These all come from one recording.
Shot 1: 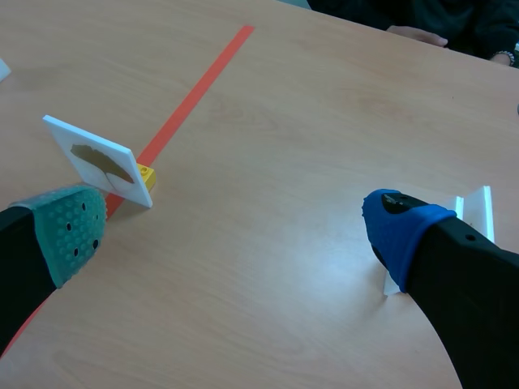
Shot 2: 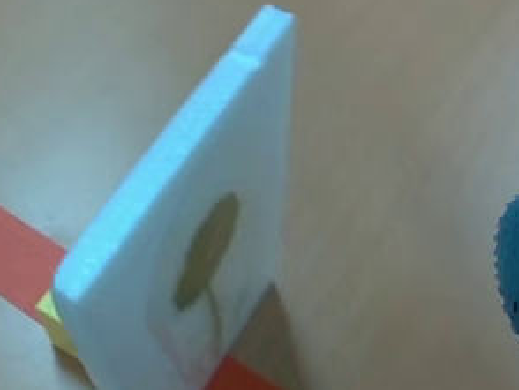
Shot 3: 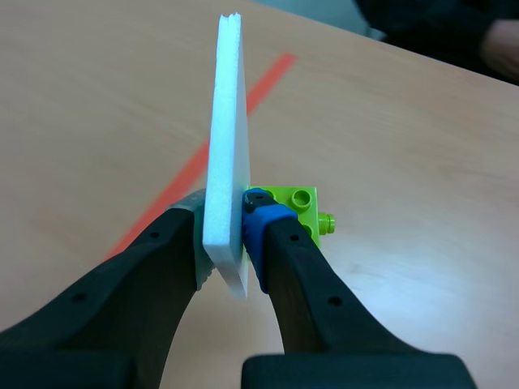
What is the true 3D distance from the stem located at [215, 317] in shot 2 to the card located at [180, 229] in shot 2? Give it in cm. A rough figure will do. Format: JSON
{"estimate_cm": 4}
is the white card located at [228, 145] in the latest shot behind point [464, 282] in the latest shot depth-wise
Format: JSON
{"estimate": false}
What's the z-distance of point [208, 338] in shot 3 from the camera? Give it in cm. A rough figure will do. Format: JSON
{"estimate_cm": 24}
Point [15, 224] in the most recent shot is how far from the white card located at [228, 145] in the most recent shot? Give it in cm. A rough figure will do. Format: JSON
{"estimate_cm": 29}
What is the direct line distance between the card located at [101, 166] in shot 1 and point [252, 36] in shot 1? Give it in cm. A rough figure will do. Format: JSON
{"estimate_cm": 35}
